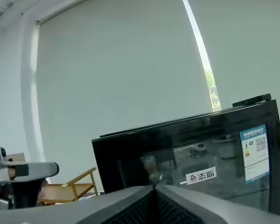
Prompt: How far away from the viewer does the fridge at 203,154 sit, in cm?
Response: 24.2

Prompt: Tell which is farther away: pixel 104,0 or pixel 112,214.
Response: pixel 104,0

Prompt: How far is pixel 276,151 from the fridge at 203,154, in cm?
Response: 19.2

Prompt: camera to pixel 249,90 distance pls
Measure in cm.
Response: 99.5

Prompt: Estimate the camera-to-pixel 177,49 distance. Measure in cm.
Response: 114.0

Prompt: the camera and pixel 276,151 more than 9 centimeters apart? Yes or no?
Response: yes

